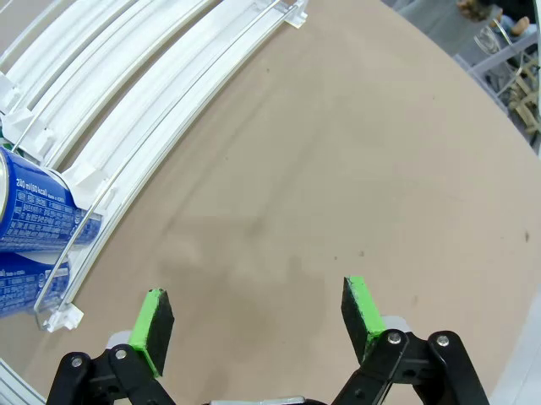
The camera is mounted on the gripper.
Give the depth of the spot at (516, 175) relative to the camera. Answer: Around 33.4 centimetres.
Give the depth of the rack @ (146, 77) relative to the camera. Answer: Around 24.5 centimetres.
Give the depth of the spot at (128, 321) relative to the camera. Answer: Around 22.4 centimetres.
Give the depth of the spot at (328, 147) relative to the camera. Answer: Around 27.5 centimetres.
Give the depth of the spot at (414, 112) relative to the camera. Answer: Around 30.2 centimetres.
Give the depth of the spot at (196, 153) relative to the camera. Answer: Around 25.1 centimetres.
